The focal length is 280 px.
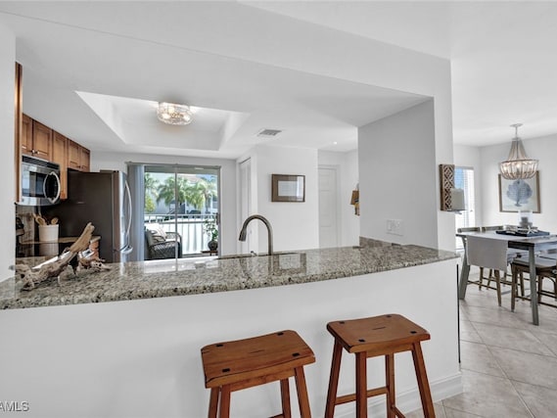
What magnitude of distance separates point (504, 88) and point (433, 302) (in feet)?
7.32

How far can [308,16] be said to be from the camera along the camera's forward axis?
1535mm

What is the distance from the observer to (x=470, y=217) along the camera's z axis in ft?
17.7

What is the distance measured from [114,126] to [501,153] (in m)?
6.27

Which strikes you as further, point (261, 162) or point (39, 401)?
point (261, 162)

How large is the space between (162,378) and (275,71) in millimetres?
1643

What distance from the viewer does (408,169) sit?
2.15 metres

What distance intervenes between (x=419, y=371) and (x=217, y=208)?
3899 mm

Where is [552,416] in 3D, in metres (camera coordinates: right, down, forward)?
(1.65, 1.25, 1.69)

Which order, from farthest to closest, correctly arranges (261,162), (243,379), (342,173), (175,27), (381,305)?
(342,173), (261,162), (381,305), (175,27), (243,379)

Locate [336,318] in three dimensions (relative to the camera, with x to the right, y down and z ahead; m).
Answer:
(0.32, 0.62, 1.56)

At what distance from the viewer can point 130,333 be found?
1179 millimetres

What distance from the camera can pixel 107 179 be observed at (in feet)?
10.9

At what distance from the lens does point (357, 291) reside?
162 cm

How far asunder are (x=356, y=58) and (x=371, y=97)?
327 millimetres

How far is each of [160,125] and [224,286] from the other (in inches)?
132

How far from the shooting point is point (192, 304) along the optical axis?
1.27 m

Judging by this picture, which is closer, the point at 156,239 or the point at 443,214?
the point at 443,214

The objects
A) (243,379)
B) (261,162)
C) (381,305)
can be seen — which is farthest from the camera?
(261,162)

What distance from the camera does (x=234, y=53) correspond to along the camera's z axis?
1413 millimetres

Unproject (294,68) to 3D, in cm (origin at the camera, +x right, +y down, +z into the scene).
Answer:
(9, -78, 153)

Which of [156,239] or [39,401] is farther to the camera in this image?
[156,239]

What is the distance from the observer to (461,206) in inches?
75.6
